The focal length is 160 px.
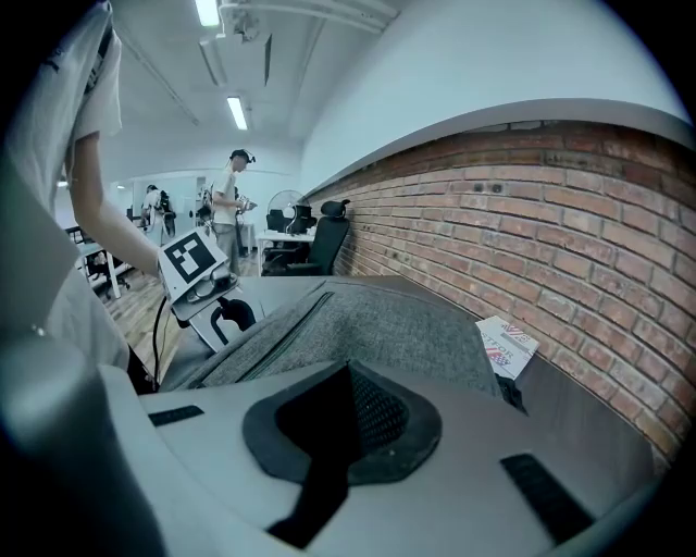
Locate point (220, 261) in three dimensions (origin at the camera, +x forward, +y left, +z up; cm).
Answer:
(19.4, 18.0, 2.5)

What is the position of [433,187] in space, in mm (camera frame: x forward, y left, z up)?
(641, -375, 412)

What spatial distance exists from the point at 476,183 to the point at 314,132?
3.100 metres

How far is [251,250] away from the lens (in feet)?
11.802

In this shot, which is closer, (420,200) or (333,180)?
(420,200)

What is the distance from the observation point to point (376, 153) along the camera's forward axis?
84.0 cm

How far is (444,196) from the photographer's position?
59.6cm

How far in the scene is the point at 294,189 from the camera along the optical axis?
366.2 cm

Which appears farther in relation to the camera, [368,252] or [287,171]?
[287,171]

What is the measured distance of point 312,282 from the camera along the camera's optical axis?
60.5cm

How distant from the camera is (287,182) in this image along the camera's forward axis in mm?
3561

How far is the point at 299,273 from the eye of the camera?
3.517 feet

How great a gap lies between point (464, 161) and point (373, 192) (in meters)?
0.677

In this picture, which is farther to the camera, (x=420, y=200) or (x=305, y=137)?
(x=305, y=137)

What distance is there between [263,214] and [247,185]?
84.6 cm

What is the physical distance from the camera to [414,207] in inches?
29.71

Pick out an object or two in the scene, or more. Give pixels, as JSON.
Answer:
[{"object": "person", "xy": [232, 206]}, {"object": "brick wall", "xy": [564, 218]}]

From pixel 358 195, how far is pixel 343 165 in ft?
0.946
